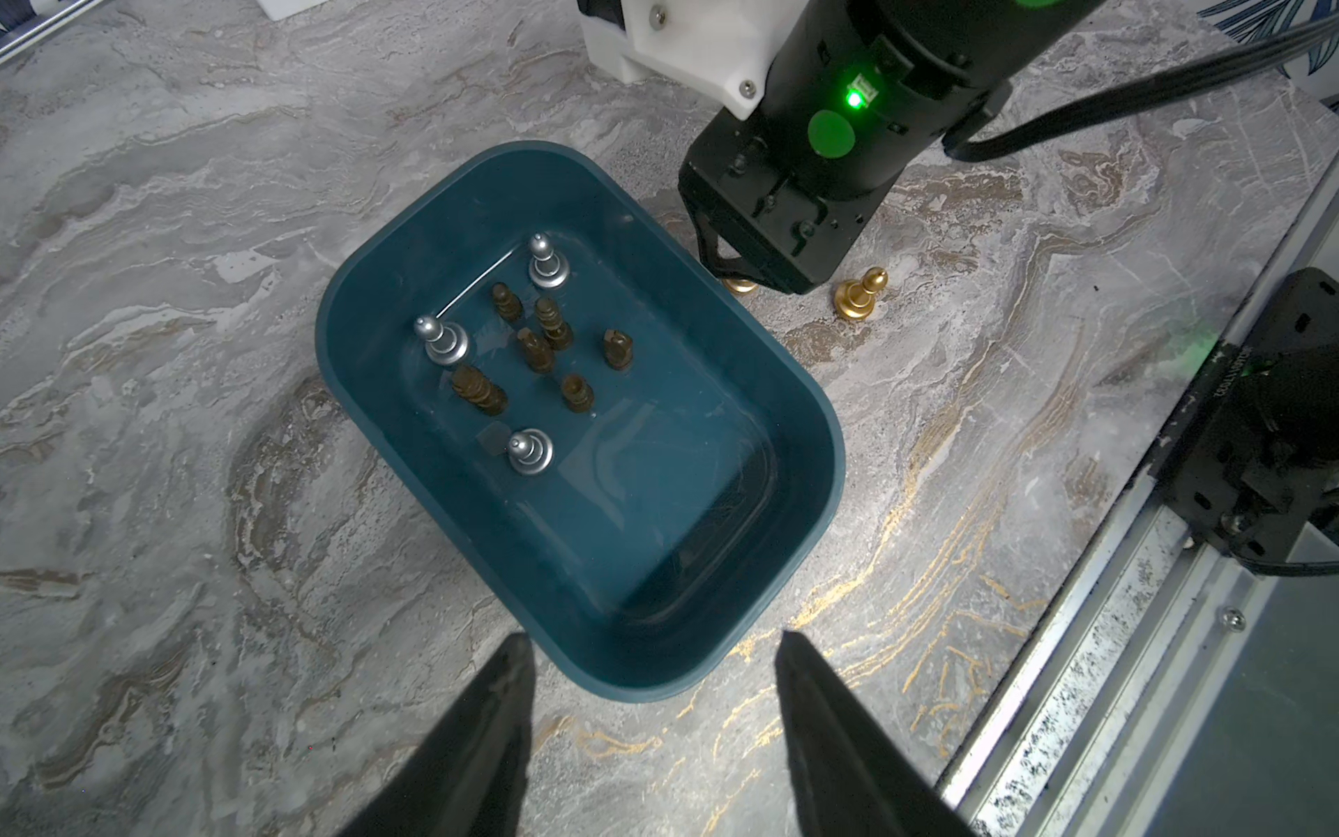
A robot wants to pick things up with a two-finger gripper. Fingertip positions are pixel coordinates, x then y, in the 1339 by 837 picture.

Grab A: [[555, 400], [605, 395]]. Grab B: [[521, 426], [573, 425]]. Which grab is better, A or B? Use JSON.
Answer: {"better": "A", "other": "finger_hits_object"}

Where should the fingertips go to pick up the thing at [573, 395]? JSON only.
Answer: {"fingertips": [[574, 368], [586, 429]]}

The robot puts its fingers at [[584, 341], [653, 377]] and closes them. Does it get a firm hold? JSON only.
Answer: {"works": true}

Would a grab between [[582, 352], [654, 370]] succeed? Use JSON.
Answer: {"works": true}

